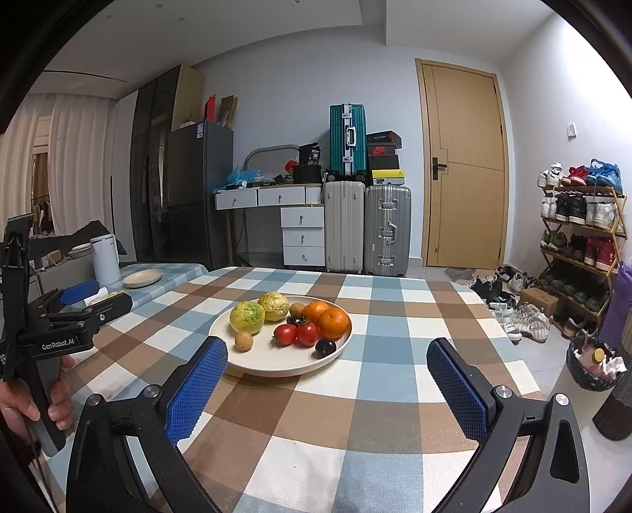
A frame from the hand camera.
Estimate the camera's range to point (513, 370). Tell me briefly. Point (513, 370) is at a depth of 22.7 cm.
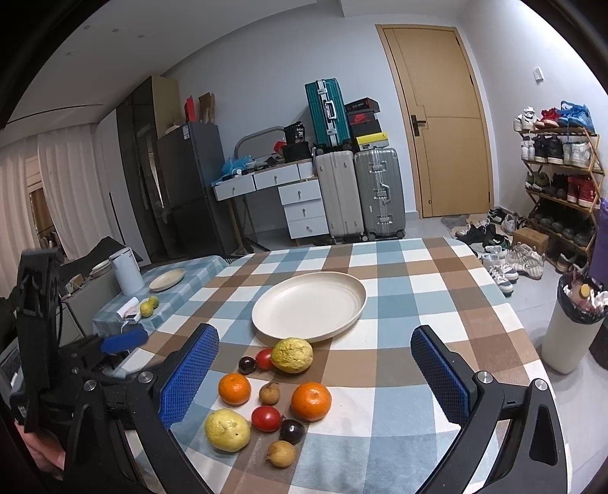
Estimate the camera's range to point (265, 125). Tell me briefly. Point (265, 125) is at a depth of 211.1 cm.
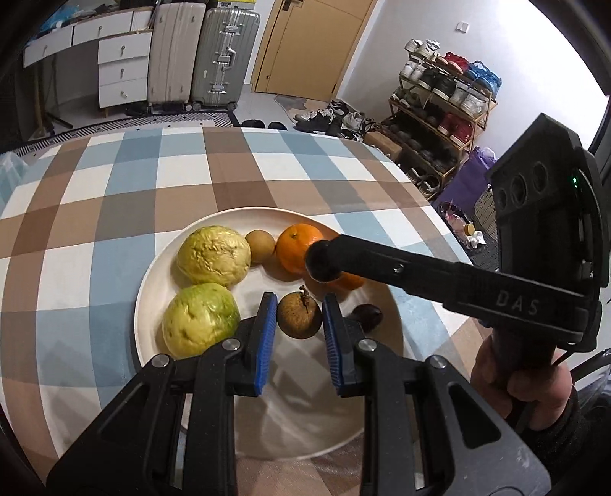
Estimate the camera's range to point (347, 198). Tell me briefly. Point (347, 198) is at a depth of 31.2 cm.
